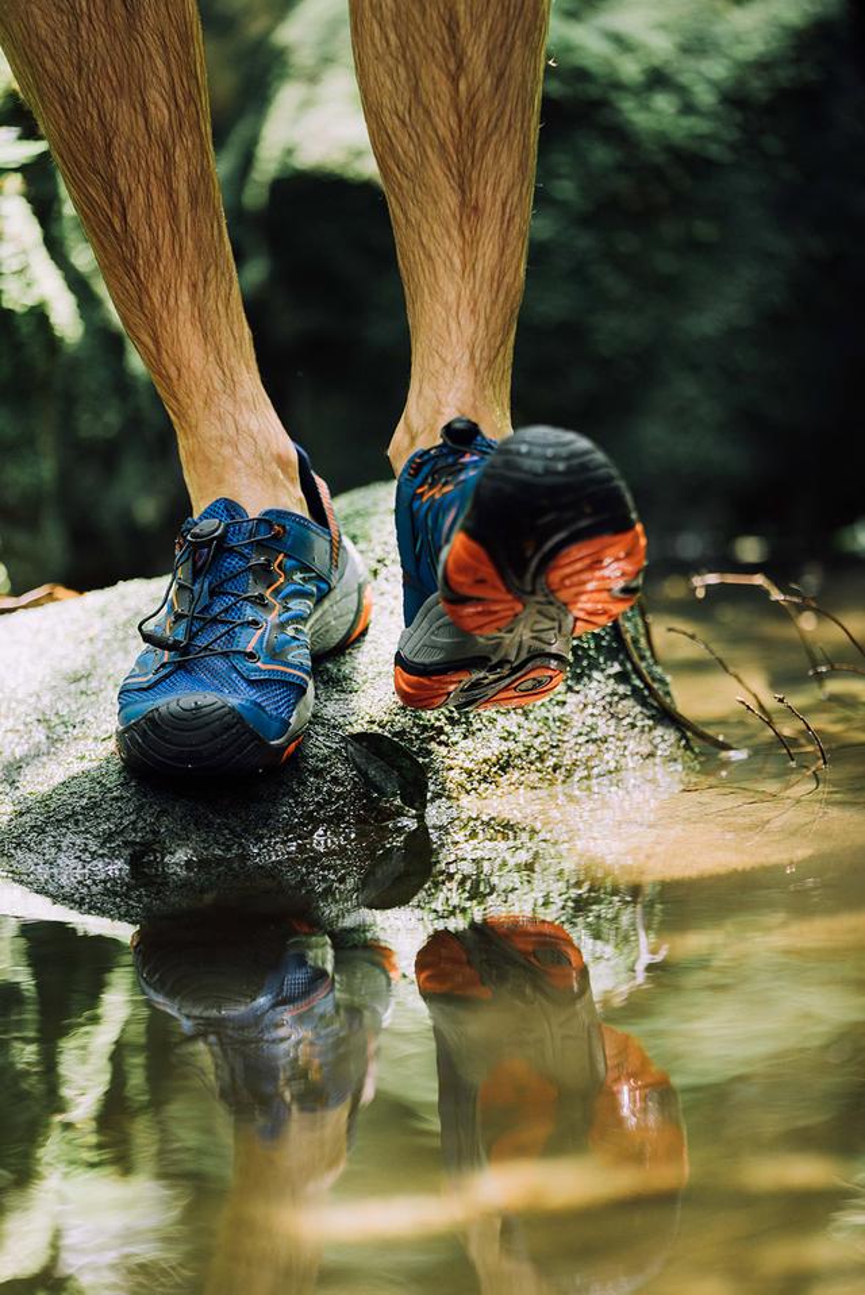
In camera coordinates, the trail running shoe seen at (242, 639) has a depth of 4.2 feet.
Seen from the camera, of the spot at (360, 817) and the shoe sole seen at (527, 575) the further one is the spot at (360, 817).
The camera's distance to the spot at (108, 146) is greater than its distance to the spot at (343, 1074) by 0.9 feet.
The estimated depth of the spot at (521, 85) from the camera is 4.1 feet.
